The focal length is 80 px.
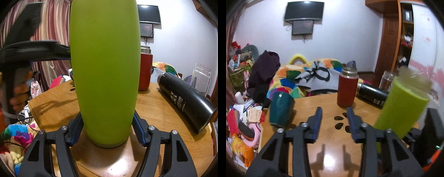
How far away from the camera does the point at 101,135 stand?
0.081 metres

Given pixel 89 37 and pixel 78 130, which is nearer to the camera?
pixel 89 37

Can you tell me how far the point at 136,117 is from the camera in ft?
0.306

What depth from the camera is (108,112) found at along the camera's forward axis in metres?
0.067

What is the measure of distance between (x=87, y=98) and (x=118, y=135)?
53 mm

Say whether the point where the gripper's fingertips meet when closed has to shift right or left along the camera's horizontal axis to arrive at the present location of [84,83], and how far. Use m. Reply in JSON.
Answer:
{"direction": "left", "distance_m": 0.018}

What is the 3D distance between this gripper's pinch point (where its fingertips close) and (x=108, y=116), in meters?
0.062

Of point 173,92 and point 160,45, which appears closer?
point 173,92

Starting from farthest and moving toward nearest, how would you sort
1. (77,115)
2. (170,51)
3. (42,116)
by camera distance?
(170,51), (42,116), (77,115)

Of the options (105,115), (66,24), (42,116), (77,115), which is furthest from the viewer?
(66,24)

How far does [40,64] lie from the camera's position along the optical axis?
48.34 inches

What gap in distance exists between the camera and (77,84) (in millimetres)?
67

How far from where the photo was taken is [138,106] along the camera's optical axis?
174mm

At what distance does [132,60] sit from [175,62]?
6.084 ft

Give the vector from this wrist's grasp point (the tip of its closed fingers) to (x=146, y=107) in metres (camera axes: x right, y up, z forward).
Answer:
(0.087, -0.001, 0.039)

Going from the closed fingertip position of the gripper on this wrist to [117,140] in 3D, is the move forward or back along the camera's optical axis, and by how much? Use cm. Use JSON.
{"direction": "back", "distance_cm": 4.3}

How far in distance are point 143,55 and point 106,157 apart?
0.733ft

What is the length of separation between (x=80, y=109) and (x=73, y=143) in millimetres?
36

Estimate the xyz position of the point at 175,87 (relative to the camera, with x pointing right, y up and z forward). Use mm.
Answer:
(163, 6, 150)

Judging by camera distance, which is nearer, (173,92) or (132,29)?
(132,29)

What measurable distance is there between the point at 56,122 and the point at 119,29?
171 mm

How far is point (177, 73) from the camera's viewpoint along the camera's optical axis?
4.161ft

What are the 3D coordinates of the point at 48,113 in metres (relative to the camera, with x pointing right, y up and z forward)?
(-0.133, -0.053, 0.153)

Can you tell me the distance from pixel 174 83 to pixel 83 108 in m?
0.209

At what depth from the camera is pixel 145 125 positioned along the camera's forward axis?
0.078 meters

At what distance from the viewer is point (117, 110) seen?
67mm

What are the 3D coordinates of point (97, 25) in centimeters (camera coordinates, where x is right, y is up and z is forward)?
(-0.6, 4.0, 4.1)
